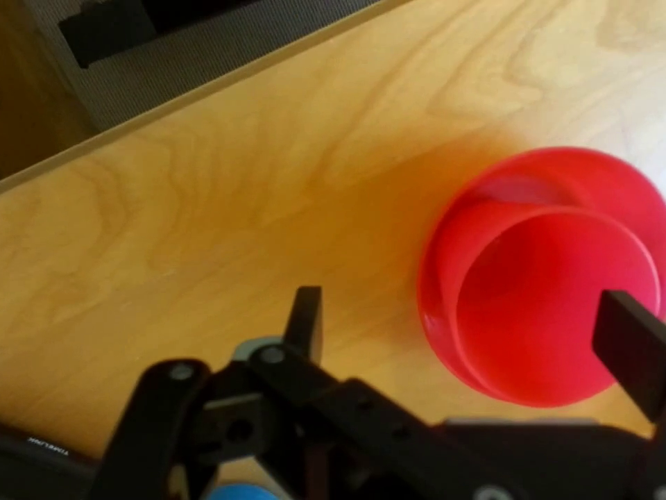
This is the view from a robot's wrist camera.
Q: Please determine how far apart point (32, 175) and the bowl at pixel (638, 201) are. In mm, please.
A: 282 mm
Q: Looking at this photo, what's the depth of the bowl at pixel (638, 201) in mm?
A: 210 mm
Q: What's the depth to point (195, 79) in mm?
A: 1030 mm
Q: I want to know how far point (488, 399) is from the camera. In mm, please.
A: 288 mm
